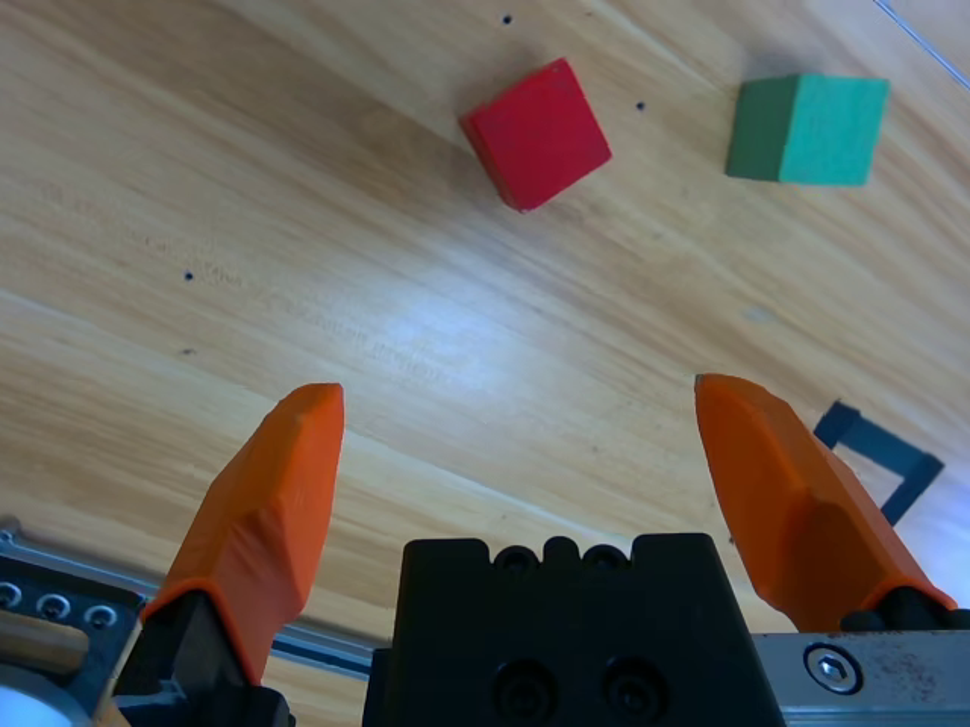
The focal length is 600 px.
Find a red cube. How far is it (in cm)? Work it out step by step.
Position in the image: (537, 140)
Edge pixels: (511, 88), (567, 186)
Size in pixels = √((567 − 511)² + (186 − 88)²) = 113 px
Physical size ≈ 4.0 cm
Depth = focal length × physical size ÷ size in pixels = 600 × 4.0 ÷ 113 = 21.2 cm
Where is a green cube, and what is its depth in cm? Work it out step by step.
Position in the image: (807, 129)
Edge pixels: (803, 184), (811, 75)
Size in pixels = √((811 − 803)² + (184 − 75)²) = 109 px
Physical size ≈ 4.0 cm
Depth = focal length × physical size ÷ size in pixels = 600 × 4.0 ÷ 109 = 22.0 cm
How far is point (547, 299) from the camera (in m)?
0.282
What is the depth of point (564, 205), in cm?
26.7
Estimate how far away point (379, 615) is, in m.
0.333
